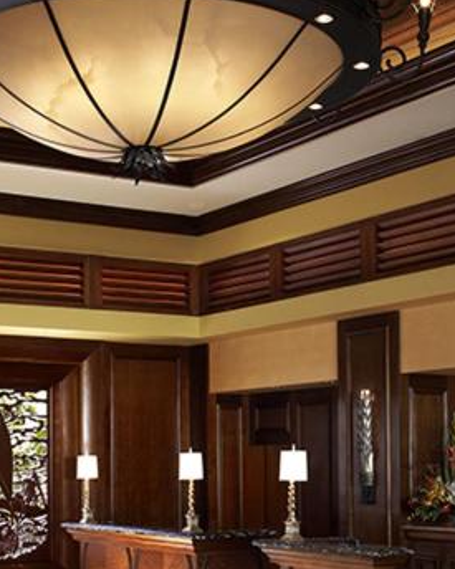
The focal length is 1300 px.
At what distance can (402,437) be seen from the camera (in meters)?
8.78

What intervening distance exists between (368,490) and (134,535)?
1.80 metres

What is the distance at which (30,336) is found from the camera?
10.6 meters

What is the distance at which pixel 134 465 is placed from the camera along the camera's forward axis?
36.0 ft

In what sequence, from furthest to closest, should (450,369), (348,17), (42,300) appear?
(42,300), (450,369), (348,17)

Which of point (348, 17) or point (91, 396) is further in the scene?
point (91, 396)

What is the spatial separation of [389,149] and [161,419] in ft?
11.8

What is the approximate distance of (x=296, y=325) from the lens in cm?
995

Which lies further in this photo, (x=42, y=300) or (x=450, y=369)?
(x=42, y=300)

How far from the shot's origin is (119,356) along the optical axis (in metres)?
11.1

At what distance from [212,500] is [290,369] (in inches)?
66.1

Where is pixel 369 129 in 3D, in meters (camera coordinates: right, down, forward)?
(0.90, -0.97, 8.17)

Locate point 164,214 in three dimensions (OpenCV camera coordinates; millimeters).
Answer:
(-531, -594, 10936)

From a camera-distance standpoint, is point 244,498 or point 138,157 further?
point 244,498

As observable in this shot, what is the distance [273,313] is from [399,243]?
5.03 ft

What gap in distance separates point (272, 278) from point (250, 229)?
0.55 meters

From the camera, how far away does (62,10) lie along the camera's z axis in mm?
3833

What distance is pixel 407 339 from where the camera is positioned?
8831 mm

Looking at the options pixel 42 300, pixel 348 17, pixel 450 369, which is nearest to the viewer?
pixel 348 17

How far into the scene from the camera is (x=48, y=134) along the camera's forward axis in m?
4.50

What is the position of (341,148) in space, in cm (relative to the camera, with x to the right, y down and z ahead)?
(76, -91, 865)

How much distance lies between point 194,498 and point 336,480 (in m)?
1.52

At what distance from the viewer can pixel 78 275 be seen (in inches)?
411
